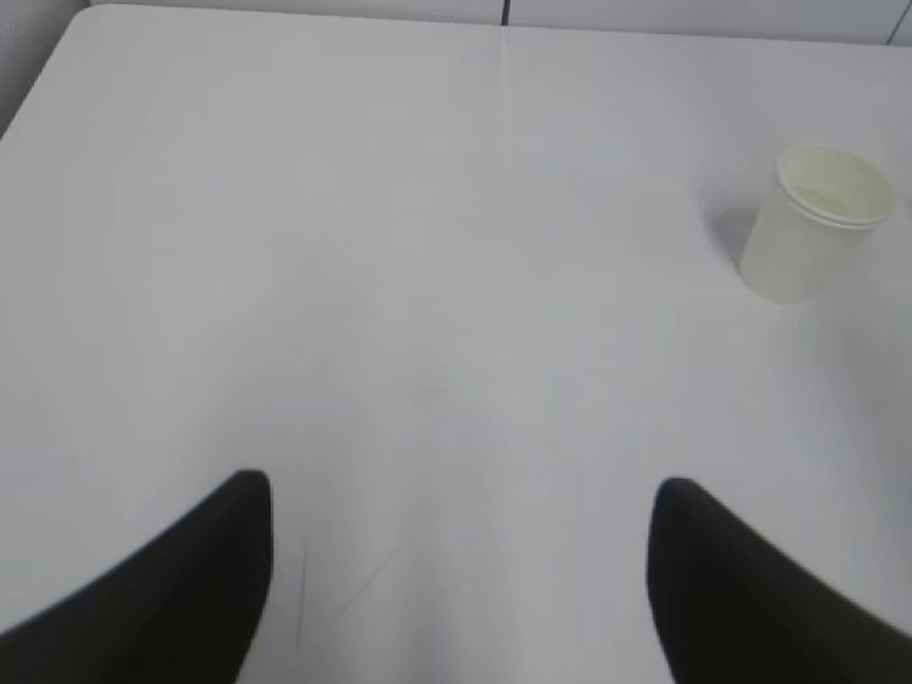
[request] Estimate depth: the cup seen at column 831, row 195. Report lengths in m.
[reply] 0.422
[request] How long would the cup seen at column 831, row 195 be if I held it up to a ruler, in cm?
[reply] 9.6
